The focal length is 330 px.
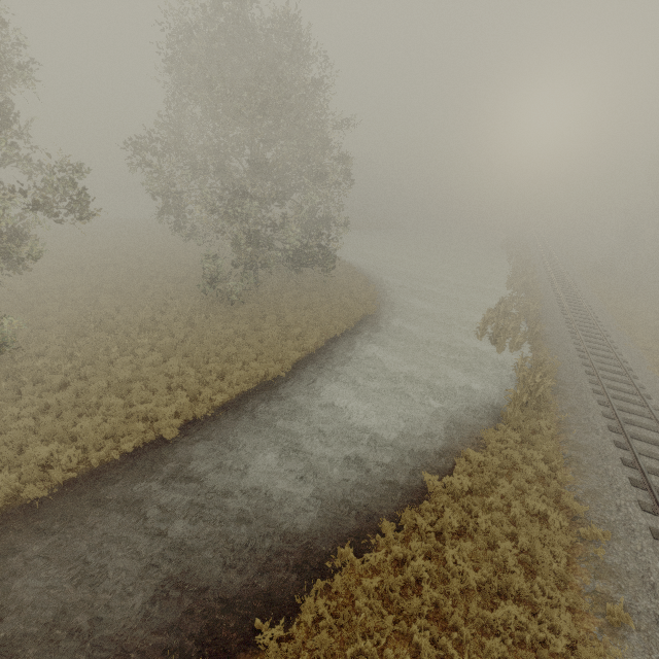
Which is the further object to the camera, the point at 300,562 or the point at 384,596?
the point at 300,562

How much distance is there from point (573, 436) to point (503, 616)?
27.4 feet

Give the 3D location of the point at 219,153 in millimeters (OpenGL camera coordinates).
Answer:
(-7748, 12405, -23281)

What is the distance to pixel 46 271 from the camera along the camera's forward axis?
26.4 meters

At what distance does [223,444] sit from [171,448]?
178 centimetres

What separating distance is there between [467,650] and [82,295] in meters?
26.4

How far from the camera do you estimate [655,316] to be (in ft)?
90.7

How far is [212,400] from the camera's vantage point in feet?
45.1

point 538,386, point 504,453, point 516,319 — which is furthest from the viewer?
point 516,319

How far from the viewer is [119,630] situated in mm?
7145

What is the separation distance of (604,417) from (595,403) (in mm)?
1060

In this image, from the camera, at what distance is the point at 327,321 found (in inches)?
881

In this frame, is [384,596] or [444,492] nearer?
[384,596]

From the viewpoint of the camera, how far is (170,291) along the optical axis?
23141 mm

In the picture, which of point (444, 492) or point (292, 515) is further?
point (444, 492)

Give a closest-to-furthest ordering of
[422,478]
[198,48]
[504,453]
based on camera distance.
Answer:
[422,478] → [504,453] → [198,48]

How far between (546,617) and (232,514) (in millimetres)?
8424

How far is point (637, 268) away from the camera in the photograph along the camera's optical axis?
112 feet

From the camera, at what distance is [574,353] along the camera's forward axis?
63.9 ft

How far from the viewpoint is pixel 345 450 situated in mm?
12367

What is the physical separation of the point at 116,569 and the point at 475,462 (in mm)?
11220
